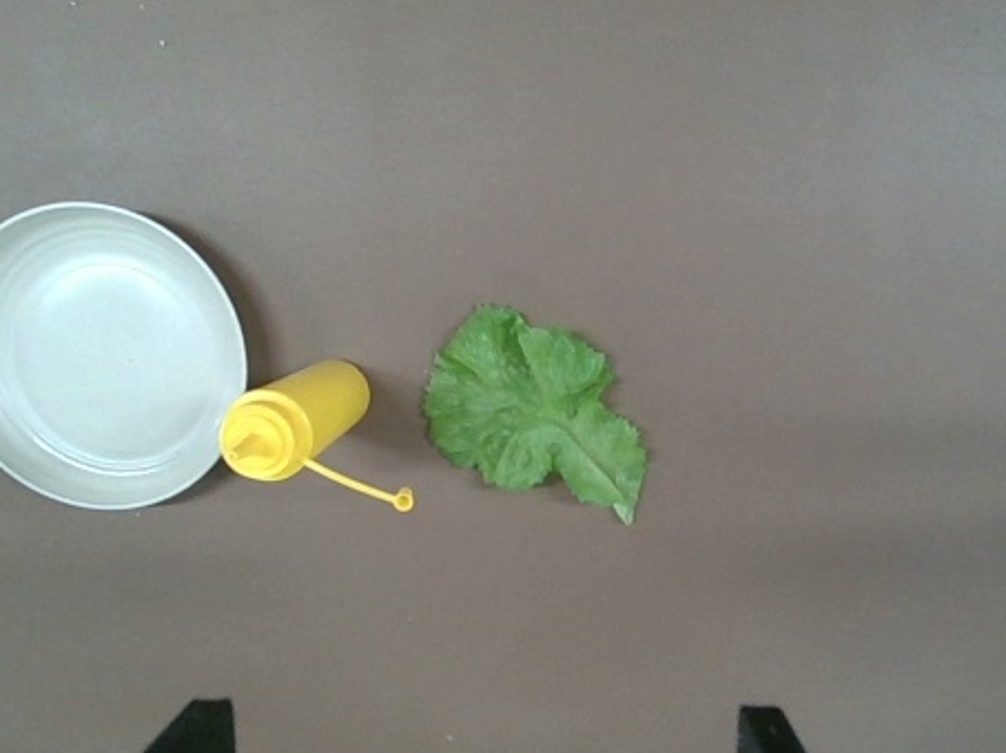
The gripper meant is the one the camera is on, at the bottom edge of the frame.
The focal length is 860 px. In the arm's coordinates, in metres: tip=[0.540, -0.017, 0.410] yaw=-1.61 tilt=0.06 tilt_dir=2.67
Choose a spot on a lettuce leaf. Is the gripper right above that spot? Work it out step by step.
Lettuce leaf: at (517, 415)
Going straight down, the gripper lands at: (543, 400)
Error right in the image ≈ -0.018 m
Error up in the image ≈ -0.009 m
Image right, in the arm's axes = (cos(yaw), sin(yaw)) = (cos(-1.61), sin(-1.61)) = (-0.039, -0.999)
Image up, in the arm's axes = (-sin(yaw), cos(yaw)) = (0.999, -0.039)
Move = error right · image right + error up · image up = -0.018 · (-0.039, -0.999) + (-0.009) · (0.999, -0.039) = (-0.008, 0.018) m
Target = tip + move = (0.540, -0.017) + (-0.008, 0.018) = (0.532, 0.001) m
Distance to move = √((-0.008)² + 0.018²) = 0.01970 m
Lined up (within 0.02 m)? 0.01970 < 0.02, so yes
